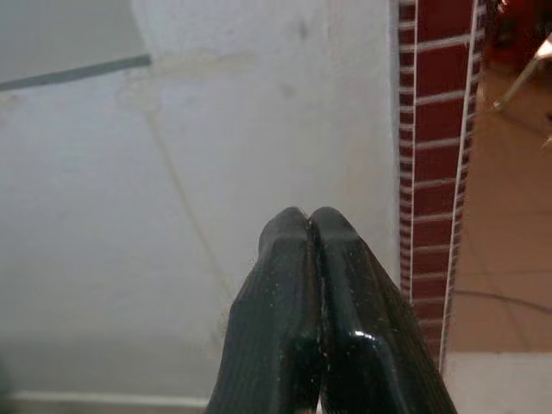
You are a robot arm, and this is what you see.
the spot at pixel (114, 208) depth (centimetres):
55.4
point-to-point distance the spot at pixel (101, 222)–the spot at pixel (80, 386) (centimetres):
57.1
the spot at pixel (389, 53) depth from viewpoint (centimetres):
38.6
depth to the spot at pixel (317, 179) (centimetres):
48.8
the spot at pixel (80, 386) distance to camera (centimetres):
88.2
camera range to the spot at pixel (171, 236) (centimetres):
57.4
